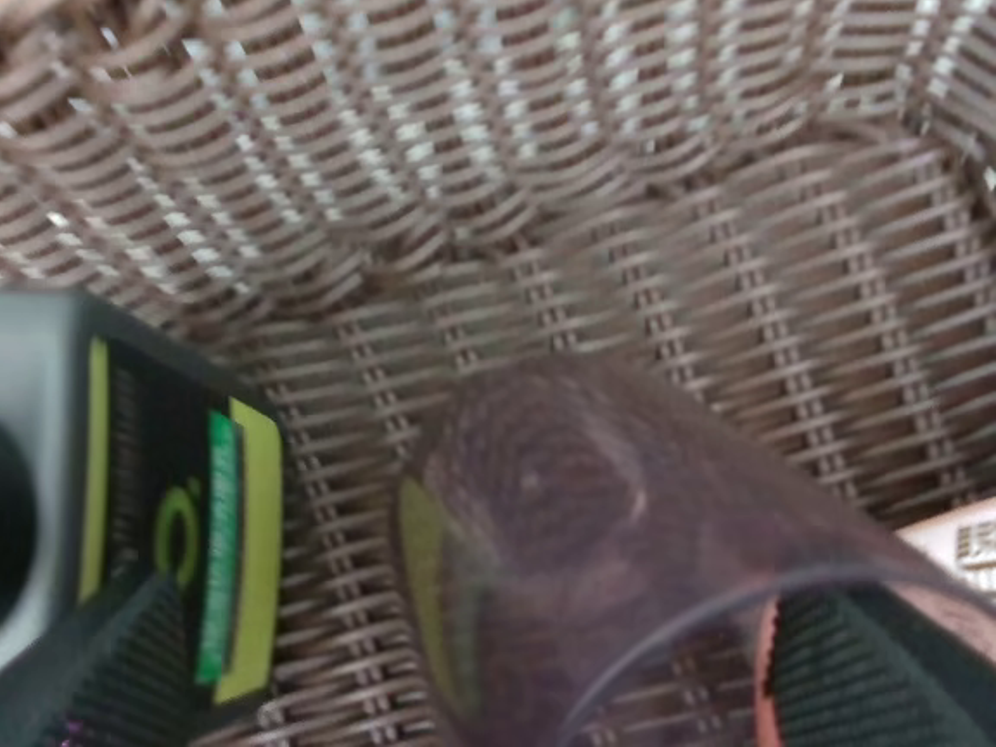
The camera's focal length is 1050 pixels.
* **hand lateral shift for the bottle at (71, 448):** Left 4.9 cm.
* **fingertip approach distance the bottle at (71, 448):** 1.1 cm.
